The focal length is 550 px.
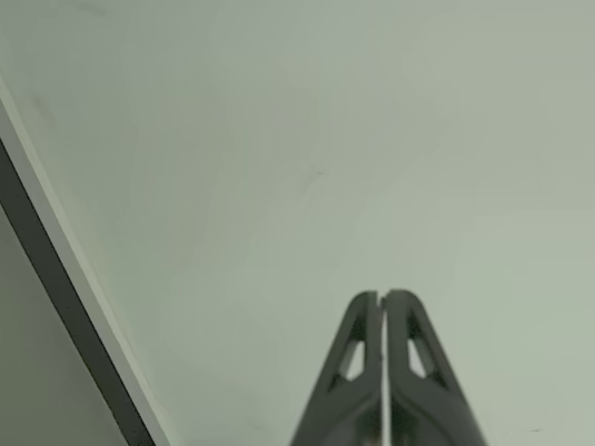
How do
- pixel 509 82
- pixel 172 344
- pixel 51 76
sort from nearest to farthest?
pixel 509 82 → pixel 51 76 → pixel 172 344

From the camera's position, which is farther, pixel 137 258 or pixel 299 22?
pixel 137 258

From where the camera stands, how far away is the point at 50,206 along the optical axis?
0.665m

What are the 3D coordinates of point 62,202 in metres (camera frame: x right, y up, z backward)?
(-0.272, 0.022, -0.674)

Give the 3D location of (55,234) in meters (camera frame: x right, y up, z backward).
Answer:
(-0.285, -0.015, -0.679)

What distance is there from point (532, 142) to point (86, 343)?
0.616 m

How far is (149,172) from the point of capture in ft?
2.082

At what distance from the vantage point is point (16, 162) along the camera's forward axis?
0.645 m

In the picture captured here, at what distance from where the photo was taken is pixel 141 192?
2.125ft

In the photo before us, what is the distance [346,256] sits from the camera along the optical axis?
0.632m

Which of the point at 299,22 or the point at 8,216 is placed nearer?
the point at 299,22

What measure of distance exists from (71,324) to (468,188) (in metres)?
0.539

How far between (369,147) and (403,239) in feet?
0.375

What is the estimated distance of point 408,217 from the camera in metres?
0.597

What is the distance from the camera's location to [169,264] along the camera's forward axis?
2.241 ft

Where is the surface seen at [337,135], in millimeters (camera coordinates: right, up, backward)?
(43, 91, -574)

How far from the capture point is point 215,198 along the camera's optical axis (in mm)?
633

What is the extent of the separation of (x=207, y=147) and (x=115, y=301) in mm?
258

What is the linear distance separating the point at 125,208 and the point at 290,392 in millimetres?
322

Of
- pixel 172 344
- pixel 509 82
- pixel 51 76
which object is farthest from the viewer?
pixel 172 344

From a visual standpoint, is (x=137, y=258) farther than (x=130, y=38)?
Yes

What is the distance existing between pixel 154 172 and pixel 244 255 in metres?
0.136

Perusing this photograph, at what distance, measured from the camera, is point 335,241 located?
2.058 ft
